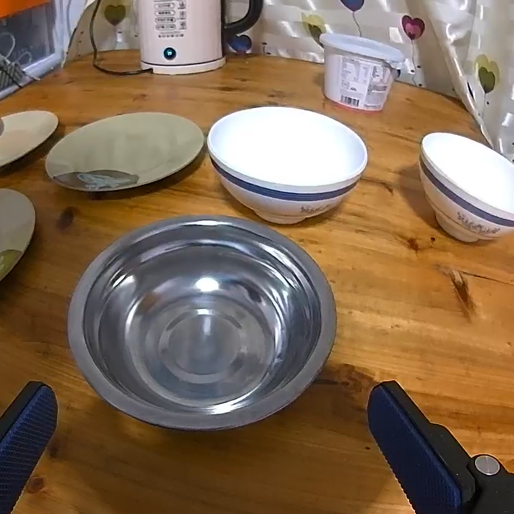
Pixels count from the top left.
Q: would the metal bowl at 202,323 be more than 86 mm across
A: Yes.
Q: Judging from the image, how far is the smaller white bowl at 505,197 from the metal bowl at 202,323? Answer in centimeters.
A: 28.1
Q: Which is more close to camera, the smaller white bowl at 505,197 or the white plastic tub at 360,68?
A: smaller white bowl
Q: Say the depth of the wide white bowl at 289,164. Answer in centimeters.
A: 27.4
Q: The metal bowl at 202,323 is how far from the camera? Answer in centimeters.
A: 21.4
